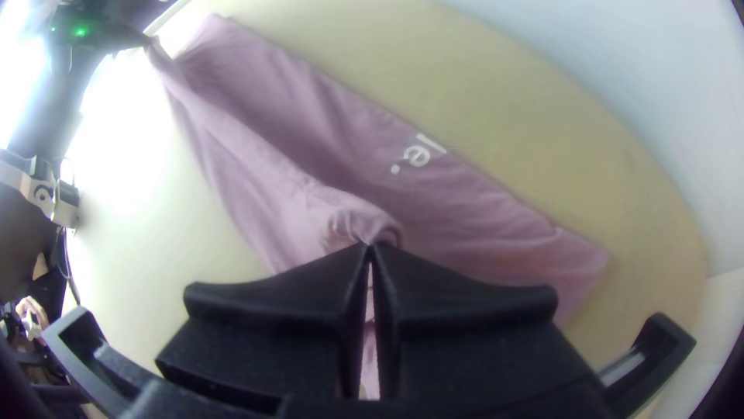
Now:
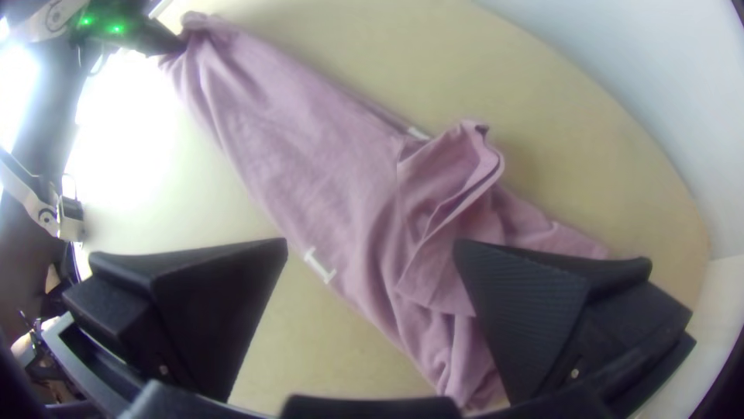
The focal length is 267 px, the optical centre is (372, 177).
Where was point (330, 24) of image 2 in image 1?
[344, 33]
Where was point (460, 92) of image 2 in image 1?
[467, 103]
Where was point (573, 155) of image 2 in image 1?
[574, 167]
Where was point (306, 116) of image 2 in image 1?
[316, 117]
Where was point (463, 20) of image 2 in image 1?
[471, 37]
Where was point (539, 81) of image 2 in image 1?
[542, 97]
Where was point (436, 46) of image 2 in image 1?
[445, 60]
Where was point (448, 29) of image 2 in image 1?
[457, 44]
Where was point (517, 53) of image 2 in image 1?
[521, 70]
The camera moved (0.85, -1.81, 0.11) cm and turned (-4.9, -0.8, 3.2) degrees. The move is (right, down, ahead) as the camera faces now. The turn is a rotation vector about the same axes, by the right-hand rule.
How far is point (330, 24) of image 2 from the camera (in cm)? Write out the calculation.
In image 1: (344, 33)
Lens distortion: too large to triangulate
Estimated depth ≈ 27.8 cm
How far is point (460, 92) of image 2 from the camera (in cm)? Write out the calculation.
In image 1: (467, 103)
Lens distortion: small
With the camera's turn undone = (467, 103) rotated by (4.9, 0.8, -3.2) degrees = (469, 72)
Shift in y = 72 − 92 = -20 px
Pixels from centre = 72 − 177 = -105 px
Depth = (focal length × move down − pixels from centre × move ahead) / shift = (267 × (-1.81) − (-105) × 0.11) / (-20) = (-483.27 − (-11.55)) / (-20) = -471.72 / (-20) = 23.6 cm
